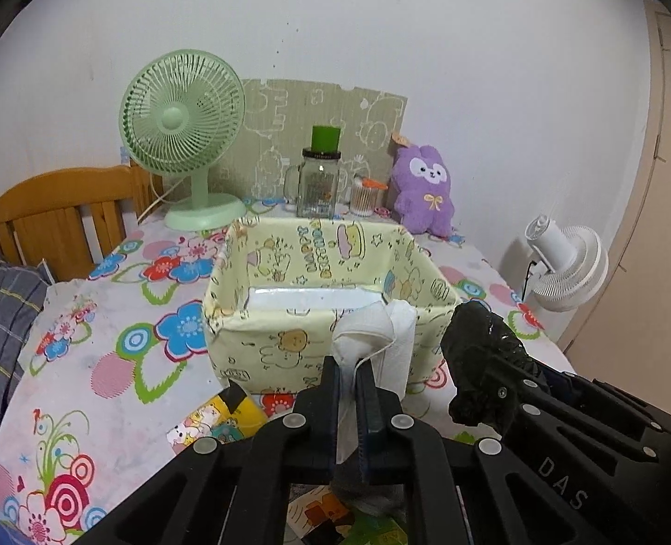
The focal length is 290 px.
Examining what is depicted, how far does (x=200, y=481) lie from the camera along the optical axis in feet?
0.160

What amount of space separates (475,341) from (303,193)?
43.7 cm

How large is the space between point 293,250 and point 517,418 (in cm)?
27.2

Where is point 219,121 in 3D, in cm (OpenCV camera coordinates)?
(-17.4, -22.9, 36.4)

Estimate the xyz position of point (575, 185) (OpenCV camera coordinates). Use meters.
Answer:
(0.818, -0.317, 0.695)

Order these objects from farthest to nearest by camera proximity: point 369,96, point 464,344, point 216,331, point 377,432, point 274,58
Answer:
point 369,96
point 274,58
point 216,331
point 464,344
point 377,432

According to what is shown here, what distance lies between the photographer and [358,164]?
63.4 centimetres

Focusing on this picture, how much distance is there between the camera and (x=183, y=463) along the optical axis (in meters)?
0.054

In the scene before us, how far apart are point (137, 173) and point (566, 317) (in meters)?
1.632

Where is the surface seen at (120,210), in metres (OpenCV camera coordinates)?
(-0.562, -0.173, 0.582)

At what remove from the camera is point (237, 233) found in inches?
10.90

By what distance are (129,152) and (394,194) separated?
54.6cm

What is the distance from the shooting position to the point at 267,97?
1.723 feet

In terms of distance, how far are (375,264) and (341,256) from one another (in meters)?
0.044

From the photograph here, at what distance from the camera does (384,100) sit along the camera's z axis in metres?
0.554

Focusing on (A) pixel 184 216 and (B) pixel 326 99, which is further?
(B) pixel 326 99

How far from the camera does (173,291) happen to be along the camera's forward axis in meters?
0.326

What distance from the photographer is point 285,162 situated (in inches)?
24.02

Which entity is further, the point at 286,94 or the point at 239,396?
the point at 286,94

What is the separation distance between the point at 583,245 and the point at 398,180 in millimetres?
574

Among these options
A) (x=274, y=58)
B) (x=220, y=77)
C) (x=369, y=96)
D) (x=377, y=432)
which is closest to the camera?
(x=377, y=432)

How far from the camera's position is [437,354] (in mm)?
230

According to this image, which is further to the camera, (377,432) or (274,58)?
(274,58)
